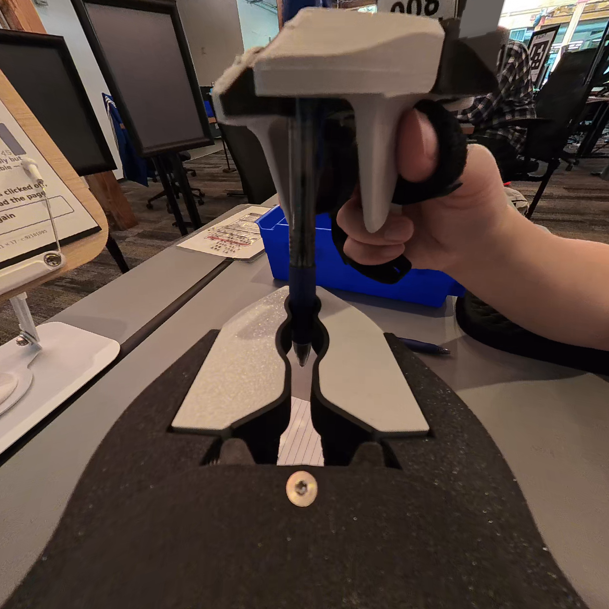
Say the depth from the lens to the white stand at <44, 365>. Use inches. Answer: ~12.4 in
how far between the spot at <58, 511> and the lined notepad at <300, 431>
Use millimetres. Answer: ~192 mm
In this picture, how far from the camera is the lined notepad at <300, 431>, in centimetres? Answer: ~23.7 cm
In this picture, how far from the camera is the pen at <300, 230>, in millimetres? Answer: ~96 mm
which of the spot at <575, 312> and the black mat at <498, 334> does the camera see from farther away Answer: the black mat at <498, 334>
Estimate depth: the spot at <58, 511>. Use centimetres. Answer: ~19.9 cm
